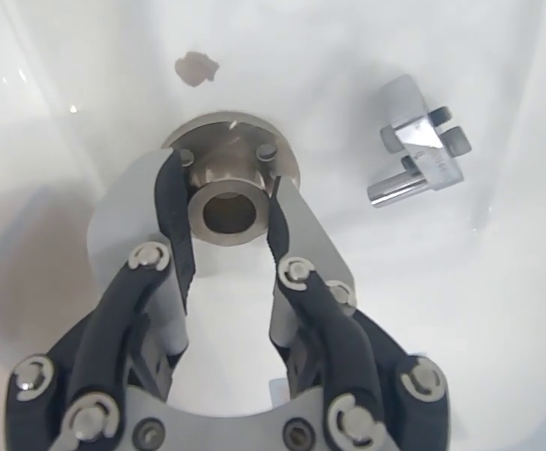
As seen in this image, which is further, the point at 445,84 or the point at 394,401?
the point at 445,84

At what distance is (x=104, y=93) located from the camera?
10.8 centimetres

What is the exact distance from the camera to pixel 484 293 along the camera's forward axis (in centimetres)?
21.9

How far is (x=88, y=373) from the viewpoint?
68 mm

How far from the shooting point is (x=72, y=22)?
93mm

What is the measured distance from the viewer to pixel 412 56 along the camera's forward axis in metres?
0.123

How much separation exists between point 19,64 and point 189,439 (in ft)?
0.370

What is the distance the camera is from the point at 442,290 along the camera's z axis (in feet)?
0.690

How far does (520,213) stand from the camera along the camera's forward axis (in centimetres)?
18.2

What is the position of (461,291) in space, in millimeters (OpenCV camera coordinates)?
(100, 35, 214)

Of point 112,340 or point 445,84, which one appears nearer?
point 112,340

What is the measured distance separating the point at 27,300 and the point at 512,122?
0.227 meters

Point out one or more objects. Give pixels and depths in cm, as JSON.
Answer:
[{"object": "small shiny chrome bracket", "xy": [419, 142], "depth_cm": 12.8}, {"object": "dull silver metal flanged bushing", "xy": [232, 214], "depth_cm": 13.0}]

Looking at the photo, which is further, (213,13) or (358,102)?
(358,102)

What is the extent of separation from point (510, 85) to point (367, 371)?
121 millimetres

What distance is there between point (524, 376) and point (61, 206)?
0.340 metres

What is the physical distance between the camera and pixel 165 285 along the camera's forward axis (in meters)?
0.089

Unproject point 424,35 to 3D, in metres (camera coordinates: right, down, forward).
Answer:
(0.050, -0.062, 0.120)
